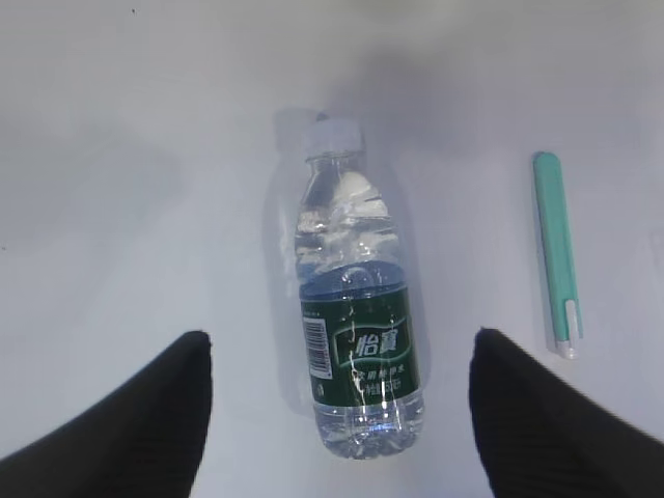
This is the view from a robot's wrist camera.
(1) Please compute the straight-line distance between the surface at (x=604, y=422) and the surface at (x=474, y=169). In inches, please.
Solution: 10.0 inches.
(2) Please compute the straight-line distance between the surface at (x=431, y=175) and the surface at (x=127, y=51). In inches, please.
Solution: 7.7 inches.
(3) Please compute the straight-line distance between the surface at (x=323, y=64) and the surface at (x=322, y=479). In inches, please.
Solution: 9.9 inches.
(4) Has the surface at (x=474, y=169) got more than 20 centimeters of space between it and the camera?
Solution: Yes.
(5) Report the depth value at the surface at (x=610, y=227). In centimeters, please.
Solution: 32.9 centimeters.
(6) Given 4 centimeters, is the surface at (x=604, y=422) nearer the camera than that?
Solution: No.
